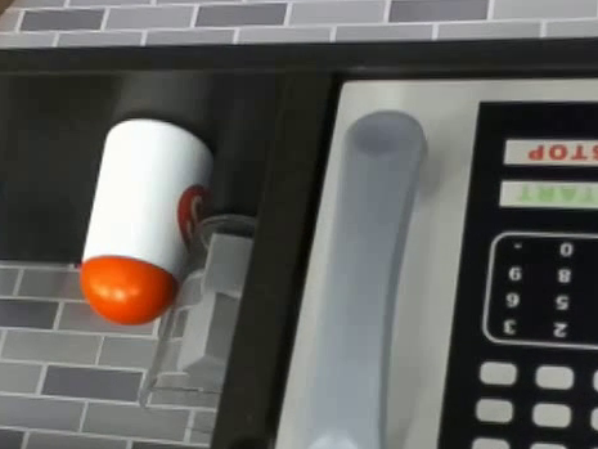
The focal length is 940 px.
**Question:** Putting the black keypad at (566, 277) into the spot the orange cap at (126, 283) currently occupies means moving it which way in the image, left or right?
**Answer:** left

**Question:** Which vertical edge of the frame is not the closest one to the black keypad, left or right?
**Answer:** left

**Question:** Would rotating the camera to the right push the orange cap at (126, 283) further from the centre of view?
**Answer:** yes

